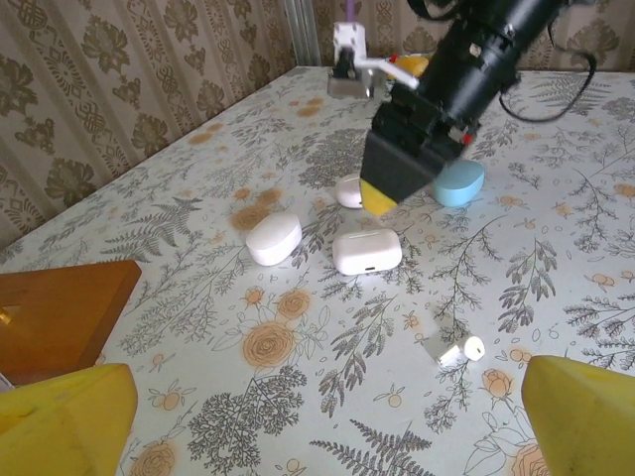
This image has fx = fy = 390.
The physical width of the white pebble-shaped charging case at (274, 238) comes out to 0.058 meters.
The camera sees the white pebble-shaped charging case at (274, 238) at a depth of 0.356 meters.
